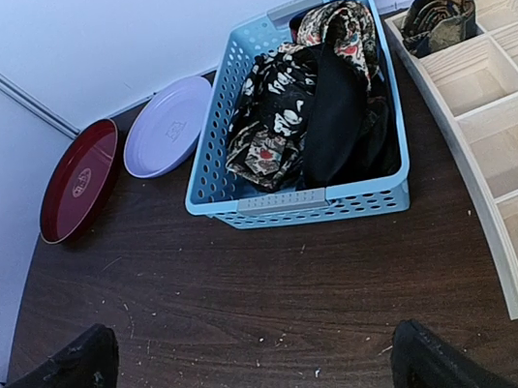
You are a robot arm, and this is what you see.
In image terms, is the fabric at pixel column 443, row 23 left of the end effector?
A: No
B: Yes
A
Lateral offset, tool tip to the tray at pixel column 487, row 88?
A: left by 9.9 inches
B: right by 9.9 inches
B
Is the basket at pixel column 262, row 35 on the gripper's right or left side?
A: left
B: right
B
How far ahead of the fingertips, along the gripper's axis, is the tray at pixel column 487, row 88?
A: 4.6 inches
B: 9.0 inches
C: 2.4 inches
D: 1.2 inches
B
Along the approach axis only, how far from the fingertips to the fabric at pixel column 443, row 23?
A: 9.0 inches
B: 16.8 inches
C: 4.8 inches
A
Which vertical adjustment, up or down in the camera picture, aims the jaws straight at the tray at pixel column 487, row 88?
A: up
B: down
A
